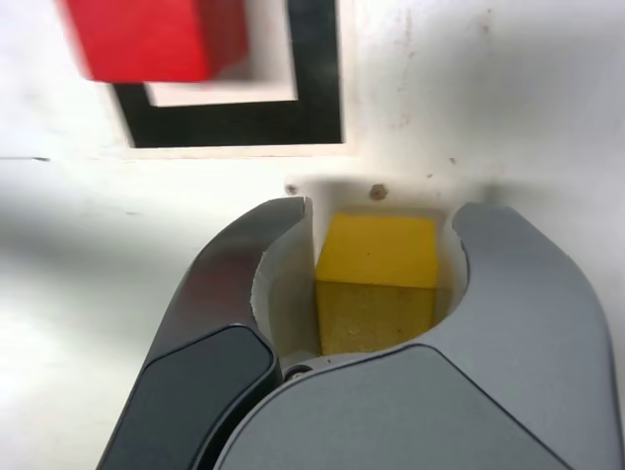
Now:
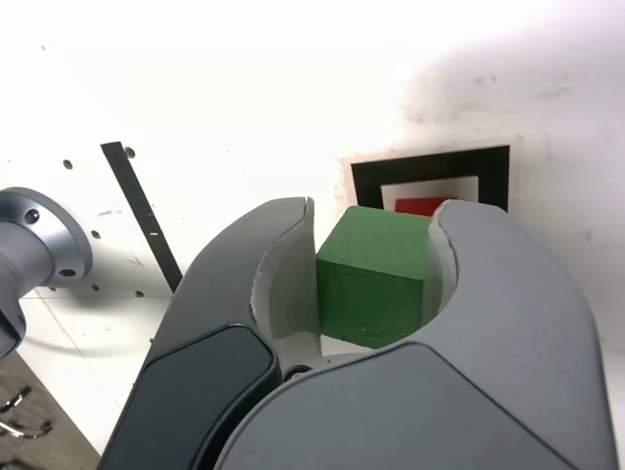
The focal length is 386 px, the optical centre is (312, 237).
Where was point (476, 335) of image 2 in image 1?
on the gripper
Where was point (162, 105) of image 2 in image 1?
out of view
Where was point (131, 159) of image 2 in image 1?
out of view
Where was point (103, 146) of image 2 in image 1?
out of view
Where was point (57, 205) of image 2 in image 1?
out of view
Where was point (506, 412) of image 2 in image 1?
on the gripper
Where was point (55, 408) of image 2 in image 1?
out of view
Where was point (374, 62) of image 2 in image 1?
out of view
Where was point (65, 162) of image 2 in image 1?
out of view
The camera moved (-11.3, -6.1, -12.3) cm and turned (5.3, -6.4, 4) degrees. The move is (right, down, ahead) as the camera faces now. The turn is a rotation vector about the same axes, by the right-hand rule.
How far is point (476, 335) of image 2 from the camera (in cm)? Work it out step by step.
Same point in image 1: it moves with the camera, so can't triangulate
Estimated depth ≈ 6.2 cm
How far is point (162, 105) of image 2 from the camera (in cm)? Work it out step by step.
Same point in image 1: out of view, so can't triangulate
Estimated depth ≈ 26.8 cm
